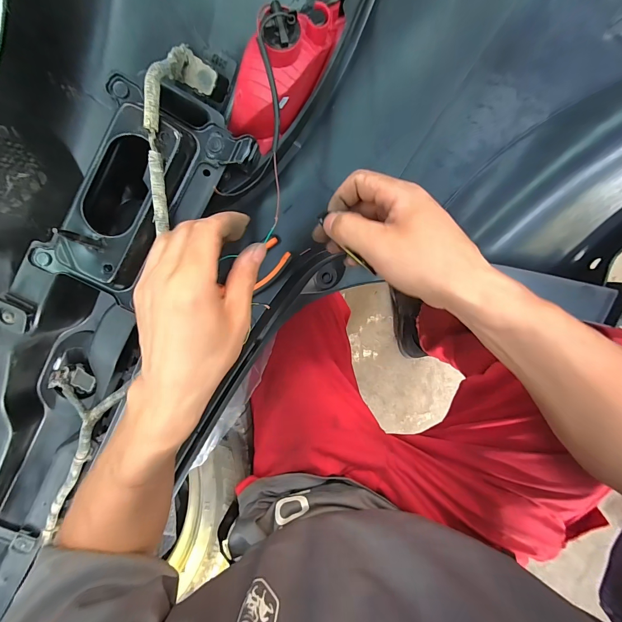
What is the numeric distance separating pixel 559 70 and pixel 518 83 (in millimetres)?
31

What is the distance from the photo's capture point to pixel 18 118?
1.017ft

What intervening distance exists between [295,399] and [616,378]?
0.344 m

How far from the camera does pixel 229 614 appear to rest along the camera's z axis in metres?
0.229

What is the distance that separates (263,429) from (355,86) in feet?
1.561

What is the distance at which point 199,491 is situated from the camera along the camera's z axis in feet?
1.670

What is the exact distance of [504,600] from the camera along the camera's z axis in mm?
235

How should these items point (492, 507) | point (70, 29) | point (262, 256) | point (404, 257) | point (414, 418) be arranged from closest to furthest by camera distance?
point (404, 257) < point (262, 256) < point (70, 29) < point (492, 507) < point (414, 418)

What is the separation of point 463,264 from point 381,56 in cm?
25.7

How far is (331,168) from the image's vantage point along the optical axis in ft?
1.303

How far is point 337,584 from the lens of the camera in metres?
0.245

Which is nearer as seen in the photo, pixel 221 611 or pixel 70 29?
pixel 221 611

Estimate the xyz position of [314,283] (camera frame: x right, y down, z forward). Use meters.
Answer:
(0.004, -0.034, 0.394)

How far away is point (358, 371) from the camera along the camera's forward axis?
80.4cm

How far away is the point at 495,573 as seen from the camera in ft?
0.853

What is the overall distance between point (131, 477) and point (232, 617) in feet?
0.406

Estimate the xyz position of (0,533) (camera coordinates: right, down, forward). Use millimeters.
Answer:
(-425, 305, 422)

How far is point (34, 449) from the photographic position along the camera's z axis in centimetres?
47.0

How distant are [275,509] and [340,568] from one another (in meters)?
0.201

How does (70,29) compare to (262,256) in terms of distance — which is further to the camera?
(70,29)

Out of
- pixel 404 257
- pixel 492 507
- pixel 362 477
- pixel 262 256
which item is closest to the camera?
pixel 404 257

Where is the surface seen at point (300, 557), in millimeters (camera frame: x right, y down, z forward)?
(-10, 219, 281)
